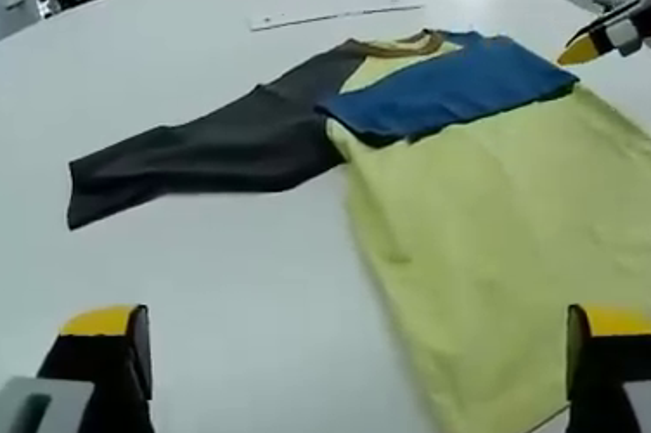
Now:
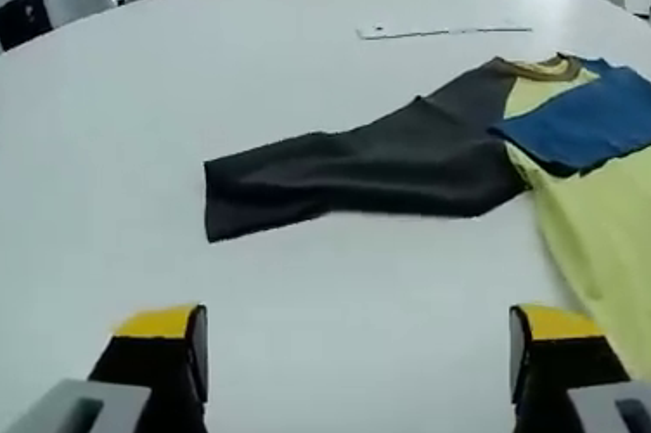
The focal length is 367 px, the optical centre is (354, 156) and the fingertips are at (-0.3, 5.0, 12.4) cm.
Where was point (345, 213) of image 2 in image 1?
[171, 196]
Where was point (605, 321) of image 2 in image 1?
[401, 285]
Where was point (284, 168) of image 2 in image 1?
[129, 161]
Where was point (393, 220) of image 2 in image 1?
[211, 199]
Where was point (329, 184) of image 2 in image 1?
[158, 171]
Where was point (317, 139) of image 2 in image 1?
[159, 132]
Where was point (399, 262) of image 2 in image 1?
[215, 232]
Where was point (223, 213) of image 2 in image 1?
[81, 205]
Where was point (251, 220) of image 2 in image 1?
[99, 208]
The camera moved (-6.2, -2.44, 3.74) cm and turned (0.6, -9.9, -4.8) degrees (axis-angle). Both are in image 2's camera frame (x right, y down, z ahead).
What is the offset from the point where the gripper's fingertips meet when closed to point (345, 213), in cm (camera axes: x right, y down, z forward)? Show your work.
In image 1: (171, 196)
Lens distortion: too large to triangulate
Estimated depth ≈ 25.4 cm
Right of the camera = (x − centre x) × depth / focal length = (345 − 354) × 25.4 / 367 = -0.6 cm
Down from the camera = (y − centre y) × depth / focal length = (213 − 156) × 25.4 / 367 = 3.9 cm
Offset = (right, down, depth) − fingertips = (-0.6, 3.9, 25.4) − (-0.3, 5.0, 12.4) = (-0.3, -1.1, 13.0) cm
Is that point where the fingertips would close? no
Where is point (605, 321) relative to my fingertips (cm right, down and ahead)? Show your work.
In image 1: (401, 285)
Lens distortion: too large to triangulate
Estimated depth ≈ 16.8 cm
Right of the camera ≈ 15.4 cm
Down from the camera ≈ 10.1 cm
Offset = (right, down, depth) − fingertips = (15.4, 10.1, 16.8) − (-0.3, 5.0, 12.4) = (15.7, 5.1, 4.4) cm
Is that point where the fingertips would close? no
